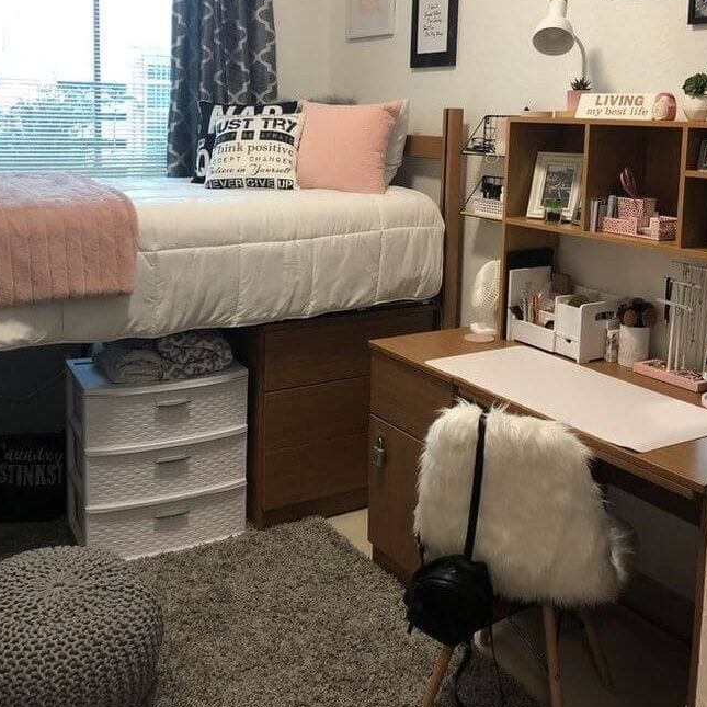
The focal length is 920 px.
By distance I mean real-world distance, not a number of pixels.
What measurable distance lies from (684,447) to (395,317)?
134cm

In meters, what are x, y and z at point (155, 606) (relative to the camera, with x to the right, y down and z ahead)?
(-0.44, 0.56, 2.02)

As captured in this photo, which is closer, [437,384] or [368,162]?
[437,384]

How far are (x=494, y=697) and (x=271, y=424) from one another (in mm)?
1092

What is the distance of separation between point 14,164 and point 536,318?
1982 mm

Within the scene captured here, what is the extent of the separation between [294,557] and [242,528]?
259mm

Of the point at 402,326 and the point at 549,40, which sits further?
the point at 402,326

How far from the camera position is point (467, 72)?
298 centimetres

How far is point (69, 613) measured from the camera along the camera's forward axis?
1.89 meters

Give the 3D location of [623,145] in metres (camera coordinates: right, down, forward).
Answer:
(0.67, -0.52, 2.31)

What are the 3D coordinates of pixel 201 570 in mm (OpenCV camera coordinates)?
(-439, 625, 2635)

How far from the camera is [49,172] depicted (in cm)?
323

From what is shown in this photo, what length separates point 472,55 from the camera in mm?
2941

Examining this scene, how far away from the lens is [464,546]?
184cm

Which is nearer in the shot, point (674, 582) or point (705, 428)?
point (705, 428)

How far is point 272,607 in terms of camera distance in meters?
2.43

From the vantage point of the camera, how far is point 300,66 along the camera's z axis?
372 cm

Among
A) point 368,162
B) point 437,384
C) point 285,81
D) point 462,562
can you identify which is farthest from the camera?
point 285,81

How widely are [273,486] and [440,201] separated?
107cm

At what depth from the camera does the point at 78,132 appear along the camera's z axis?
3.41 m

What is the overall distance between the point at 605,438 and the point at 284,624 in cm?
100

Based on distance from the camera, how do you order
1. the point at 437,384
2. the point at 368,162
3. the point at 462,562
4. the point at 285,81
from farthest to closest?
the point at 285,81
the point at 368,162
the point at 437,384
the point at 462,562

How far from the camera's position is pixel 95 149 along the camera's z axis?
3456 mm
